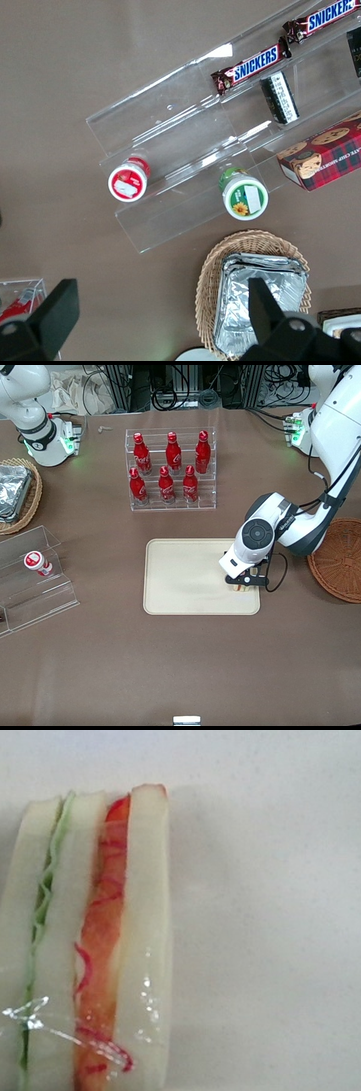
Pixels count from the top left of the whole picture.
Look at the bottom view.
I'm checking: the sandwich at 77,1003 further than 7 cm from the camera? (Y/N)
Y

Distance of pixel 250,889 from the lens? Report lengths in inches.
7.1 in

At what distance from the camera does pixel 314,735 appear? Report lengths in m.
0.167 m

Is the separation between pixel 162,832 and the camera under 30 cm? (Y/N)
Y

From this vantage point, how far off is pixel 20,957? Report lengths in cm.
12.2 cm

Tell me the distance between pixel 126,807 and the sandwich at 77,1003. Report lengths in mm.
75 mm

